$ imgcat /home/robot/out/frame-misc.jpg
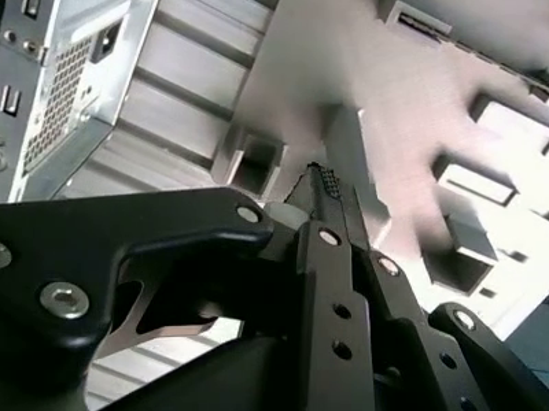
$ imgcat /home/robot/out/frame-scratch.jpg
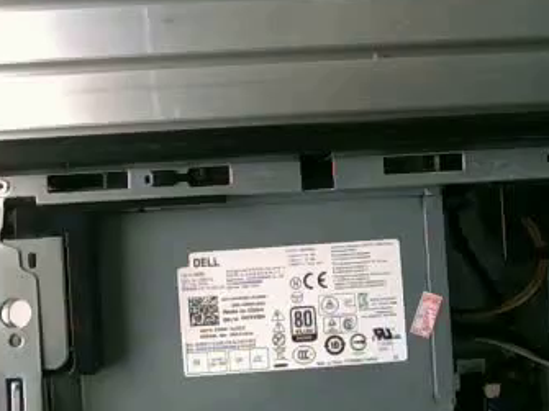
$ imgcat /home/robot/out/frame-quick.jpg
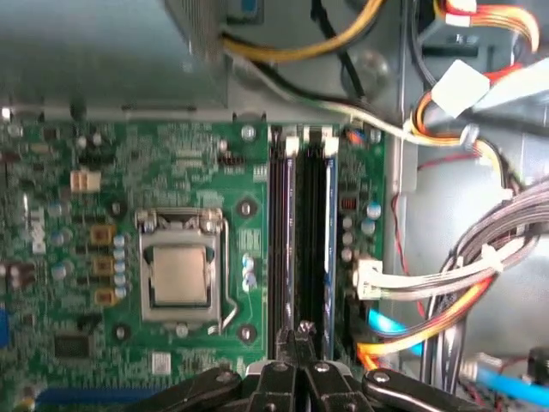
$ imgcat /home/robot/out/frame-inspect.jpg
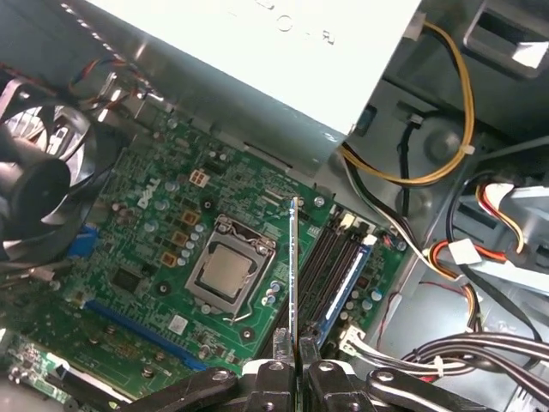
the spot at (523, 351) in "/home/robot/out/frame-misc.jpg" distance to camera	1540 millimetres
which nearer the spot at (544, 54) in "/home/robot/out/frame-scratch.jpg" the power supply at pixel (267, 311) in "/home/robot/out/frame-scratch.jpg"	the power supply at pixel (267, 311) in "/home/robot/out/frame-scratch.jpg"
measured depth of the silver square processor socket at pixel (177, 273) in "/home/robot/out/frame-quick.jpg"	196 millimetres
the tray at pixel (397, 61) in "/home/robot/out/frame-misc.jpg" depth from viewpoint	344 millimetres
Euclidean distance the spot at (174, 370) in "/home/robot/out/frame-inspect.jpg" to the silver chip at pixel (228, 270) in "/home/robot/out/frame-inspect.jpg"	79 millimetres
